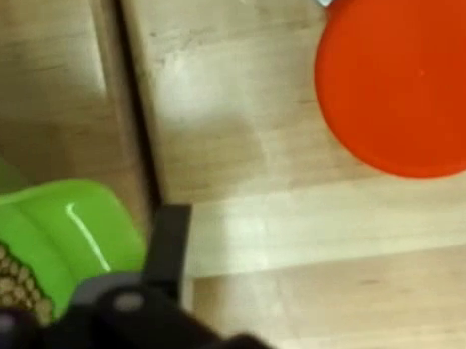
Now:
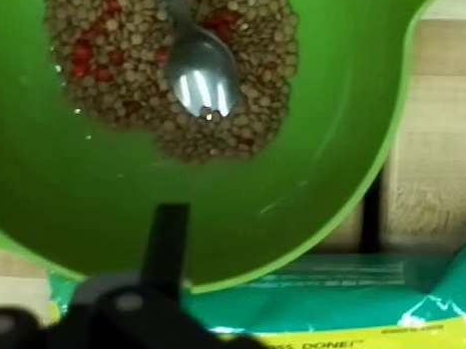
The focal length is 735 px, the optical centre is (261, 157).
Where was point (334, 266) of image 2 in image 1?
out of view
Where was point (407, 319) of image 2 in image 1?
out of view
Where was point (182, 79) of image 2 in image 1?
out of view
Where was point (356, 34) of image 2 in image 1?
hidden
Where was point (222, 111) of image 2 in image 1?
out of view
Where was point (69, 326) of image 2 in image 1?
on the gripper
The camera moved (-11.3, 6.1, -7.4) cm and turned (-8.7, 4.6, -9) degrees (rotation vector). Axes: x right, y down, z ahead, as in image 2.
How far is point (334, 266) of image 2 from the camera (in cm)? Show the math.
Match in image 1: out of view, so can't triangulate
Depth ~ 34.4 cm
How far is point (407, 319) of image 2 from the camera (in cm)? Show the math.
Match in image 1: out of view, so can't triangulate
Depth ~ 31.4 cm
